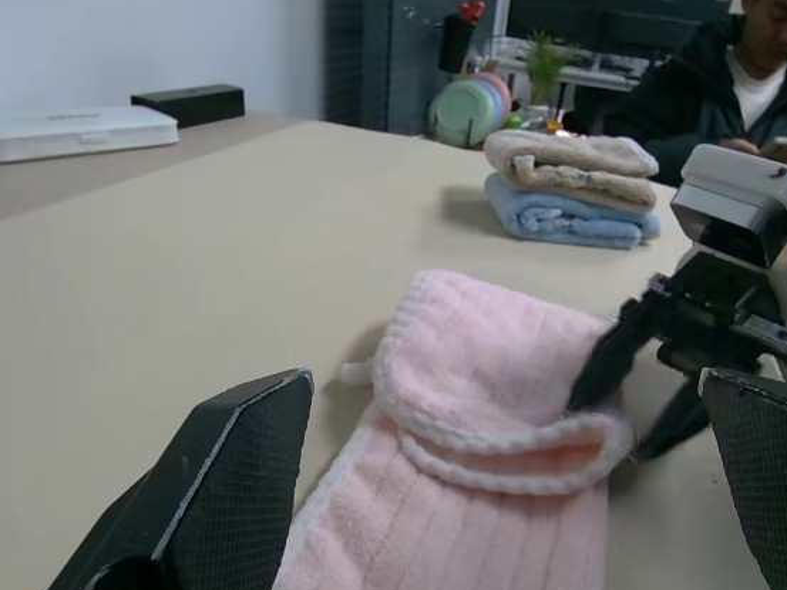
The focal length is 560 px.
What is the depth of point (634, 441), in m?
0.288
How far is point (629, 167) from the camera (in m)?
0.550
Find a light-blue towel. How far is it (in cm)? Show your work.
Location: (542, 216)
Endpoints: (489, 200), (645, 240)
Size in the image = √((645 − 489)² + (240 − 200)²) = 161 px
True size ≈ 15.8 cm
Depth = focal length × true size / size in the image = 560 × 15.8 / 161 = 55.0 cm
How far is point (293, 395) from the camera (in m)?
0.095
